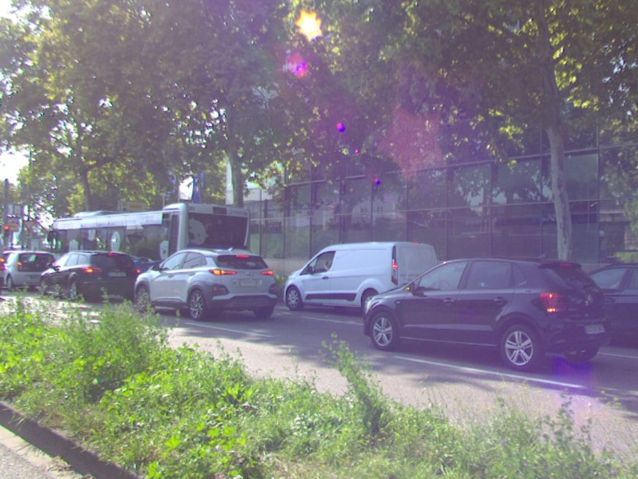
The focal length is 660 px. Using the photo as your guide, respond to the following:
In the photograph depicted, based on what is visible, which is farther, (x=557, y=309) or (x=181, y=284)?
(x=181, y=284)

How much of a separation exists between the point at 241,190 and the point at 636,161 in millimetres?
18806

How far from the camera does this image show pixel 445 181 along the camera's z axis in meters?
36.1

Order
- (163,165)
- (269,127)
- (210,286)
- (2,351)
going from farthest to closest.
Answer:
(163,165) → (269,127) → (210,286) → (2,351)

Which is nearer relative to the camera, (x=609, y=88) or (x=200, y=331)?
(x=200, y=331)

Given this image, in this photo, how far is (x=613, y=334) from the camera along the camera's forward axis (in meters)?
7.90

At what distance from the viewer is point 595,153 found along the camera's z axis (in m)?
30.6

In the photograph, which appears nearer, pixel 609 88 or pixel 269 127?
pixel 609 88

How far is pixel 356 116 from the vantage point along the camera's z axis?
2357 centimetres

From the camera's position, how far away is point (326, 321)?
15.3 m

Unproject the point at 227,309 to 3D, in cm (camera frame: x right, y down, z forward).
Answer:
(-187, 144, 1438)

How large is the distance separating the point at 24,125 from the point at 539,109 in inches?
1220

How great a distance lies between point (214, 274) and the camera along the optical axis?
14125 mm

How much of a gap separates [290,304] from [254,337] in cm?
619

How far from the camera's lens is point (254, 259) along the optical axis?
1517cm

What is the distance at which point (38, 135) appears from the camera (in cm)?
3599

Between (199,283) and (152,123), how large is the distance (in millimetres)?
15379

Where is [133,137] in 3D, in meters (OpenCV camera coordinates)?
(-7.22, -3.93, 27.57)

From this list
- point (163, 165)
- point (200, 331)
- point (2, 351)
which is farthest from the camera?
point (163, 165)

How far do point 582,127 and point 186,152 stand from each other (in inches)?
834

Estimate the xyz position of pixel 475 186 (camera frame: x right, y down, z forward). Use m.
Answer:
(10.74, -3.55, 44.31)

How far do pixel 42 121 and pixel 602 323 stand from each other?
32.2m

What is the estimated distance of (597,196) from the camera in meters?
24.5
